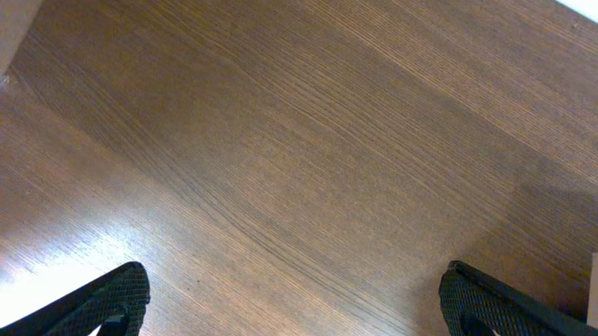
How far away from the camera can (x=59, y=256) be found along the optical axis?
396mm

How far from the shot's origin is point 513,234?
341 mm

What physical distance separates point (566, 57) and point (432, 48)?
0.146 m

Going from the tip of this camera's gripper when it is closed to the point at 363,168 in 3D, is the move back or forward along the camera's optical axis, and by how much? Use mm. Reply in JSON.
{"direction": "forward", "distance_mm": 262}

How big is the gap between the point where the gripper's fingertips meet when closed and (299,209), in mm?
270

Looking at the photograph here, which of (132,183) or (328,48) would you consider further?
(132,183)

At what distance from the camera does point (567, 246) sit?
0.336 m

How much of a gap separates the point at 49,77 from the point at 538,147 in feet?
1.996

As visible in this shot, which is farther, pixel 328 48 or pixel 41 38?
pixel 41 38

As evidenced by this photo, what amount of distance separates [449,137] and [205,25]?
324 millimetres

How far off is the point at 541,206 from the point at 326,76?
0.938ft

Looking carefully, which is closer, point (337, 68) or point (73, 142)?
point (337, 68)

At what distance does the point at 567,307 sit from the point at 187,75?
1.703ft

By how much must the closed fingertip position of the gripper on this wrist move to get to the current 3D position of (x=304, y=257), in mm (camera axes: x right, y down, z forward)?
(5, 72, 269)

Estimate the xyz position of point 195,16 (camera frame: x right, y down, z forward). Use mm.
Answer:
(-130, -190, 375)

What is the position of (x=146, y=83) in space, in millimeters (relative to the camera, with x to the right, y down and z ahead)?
(-195, -108, 382)

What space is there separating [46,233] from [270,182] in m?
0.310

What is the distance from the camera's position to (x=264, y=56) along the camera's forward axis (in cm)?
36.7

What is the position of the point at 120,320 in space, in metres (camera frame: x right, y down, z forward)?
(-0.049, 0.041, 0.081)

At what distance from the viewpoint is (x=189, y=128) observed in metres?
0.377

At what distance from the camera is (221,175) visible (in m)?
0.373

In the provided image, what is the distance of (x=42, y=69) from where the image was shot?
0.395 m

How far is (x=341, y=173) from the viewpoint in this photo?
1.179 ft

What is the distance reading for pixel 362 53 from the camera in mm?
356

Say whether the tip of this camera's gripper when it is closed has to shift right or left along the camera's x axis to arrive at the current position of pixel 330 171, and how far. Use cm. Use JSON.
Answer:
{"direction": "right", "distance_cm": 3.6}
